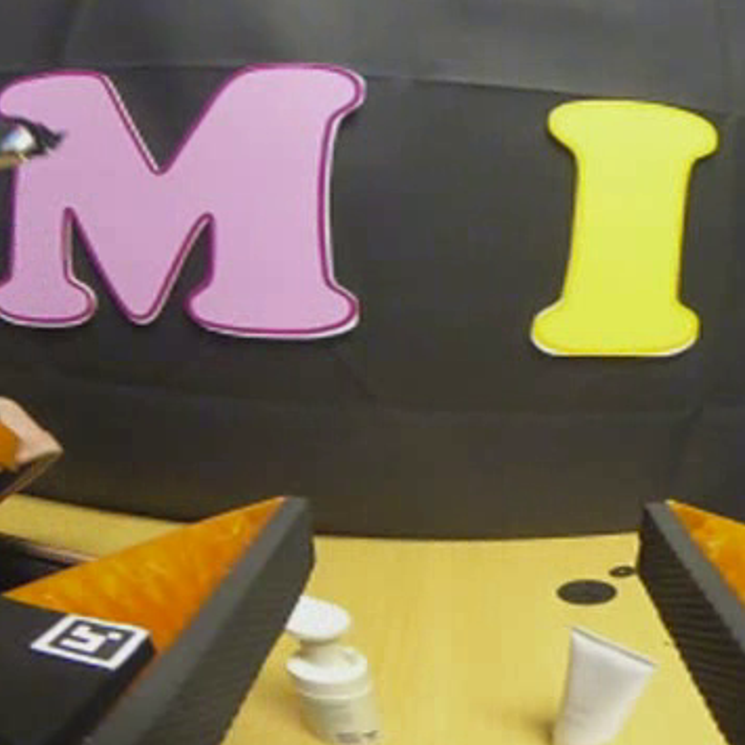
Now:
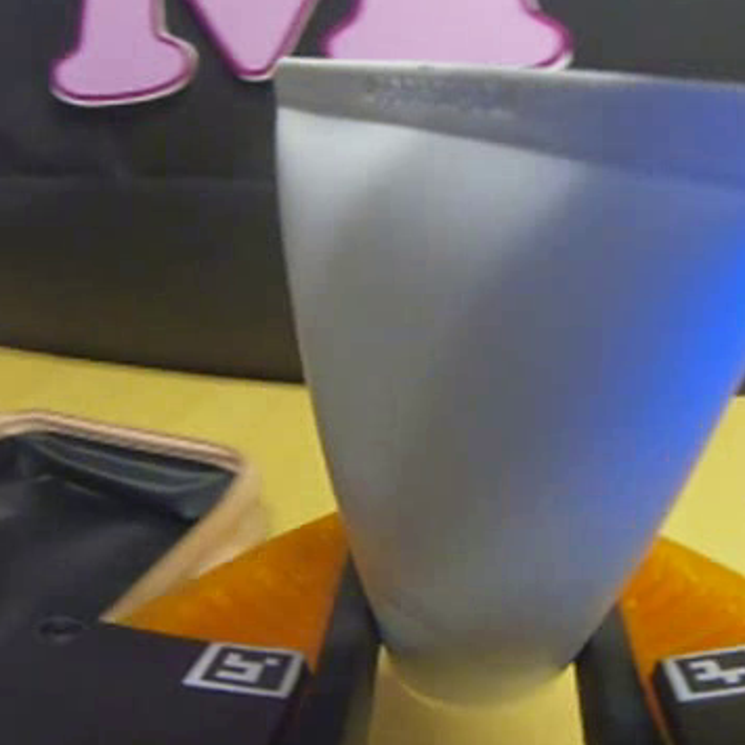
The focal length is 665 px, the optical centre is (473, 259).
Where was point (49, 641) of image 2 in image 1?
on the gripper
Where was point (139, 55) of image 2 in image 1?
[55, 292]
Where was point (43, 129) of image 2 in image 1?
out of view
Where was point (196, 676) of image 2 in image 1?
on the gripper
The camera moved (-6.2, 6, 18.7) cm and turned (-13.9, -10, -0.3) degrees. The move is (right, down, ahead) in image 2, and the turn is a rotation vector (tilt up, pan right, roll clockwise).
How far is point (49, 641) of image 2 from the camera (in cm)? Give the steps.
In image 1: it moves with the camera, so can't triangulate
Depth by eye ≈ 6.3 cm
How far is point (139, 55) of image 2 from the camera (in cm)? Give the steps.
In image 1: (55, 292)
Lens distortion: too large to triangulate
Depth by eye ≈ 44.3 cm
